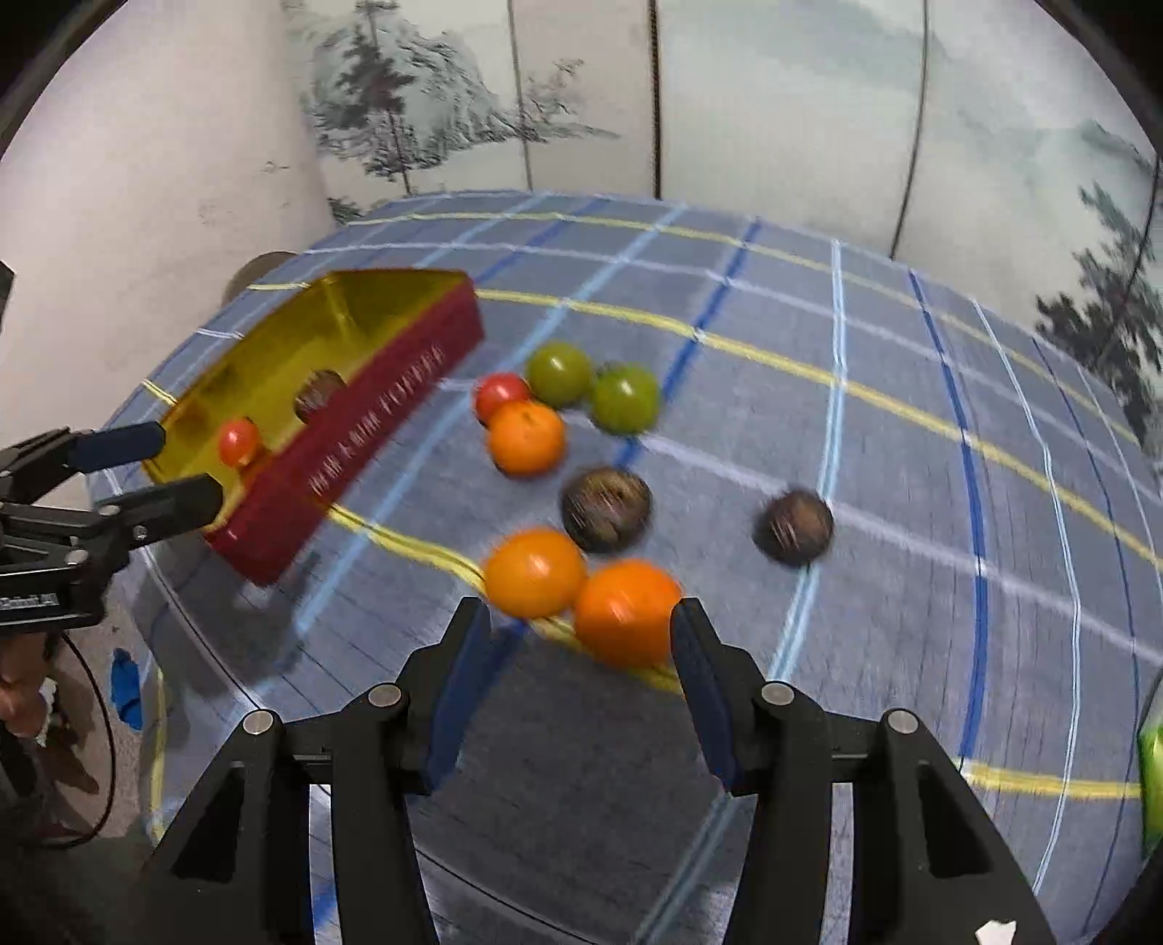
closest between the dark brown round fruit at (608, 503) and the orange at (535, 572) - the orange
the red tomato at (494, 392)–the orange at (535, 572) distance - 4 in
